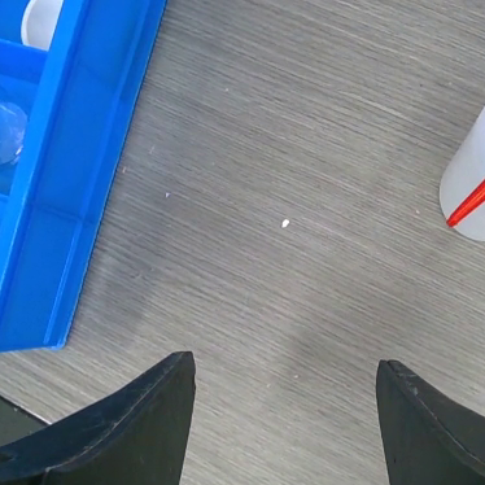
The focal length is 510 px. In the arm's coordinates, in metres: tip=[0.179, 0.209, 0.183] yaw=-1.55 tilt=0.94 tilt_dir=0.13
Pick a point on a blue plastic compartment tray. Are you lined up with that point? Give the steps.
Blue plastic compartment tray: pixel (35, 213)
Spot straight below the gripper: (326, 355)
Error right in the picture: about -0.150 m
Error up in the picture: about 0.075 m
Picture right, in the arm's axes = (cos(yaw), sin(yaw)) = (cos(-1.55), sin(-1.55)) = (0.021, -1.000)
Picture up, in the arm's axes = (-sin(yaw), cos(yaw)) = (1.000, 0.021)
Move = error right * picture right + error up * picture up = -0.150 * (0.021, -1.000) + 0.075 * (1.000, 0.021) = (0.072, 0.152) m
New position = tip + move = (0.179, 0.209) + (0.072, 0.152) = (0.251, 0.361) m
Distance to move = sqrt(0.072^2 + 0.152^2) = 0.168 m
Lined up (within 0.02 m)? 0.168 >= 0.02, so no
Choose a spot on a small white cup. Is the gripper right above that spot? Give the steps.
Small white cup: pixel (33, 29)
Spot straight below the gripper: (326, 355)
Error right in the picture: about -0.182 m
Error up in the picture: about 0.202 m
Picture right, in the arm's axes = (cos(yaw), sin(yaw)) = (cos(-1.55), sin(-1.55)) = (0.021, -1.000)
Picture up, in the arm's axes = (-sin(yaw), cos(yaw)) = (1.000, 0.021)
Move = error right * picture right + error up * picture up = -0.182 * (0.021, -1.000) + 0.202 * (1.000, 0.021) = (0.198, 0.186) m
New position = tip + move = (0.179, 0.209) + (0.198, 0.186) = (0.377, 0.395) m
Distance to move = sqrt(0.198^2 + 0.186^2) = 0.272 m
Lined up (within 0.02 m)? 0.272 >= 0.02, so no
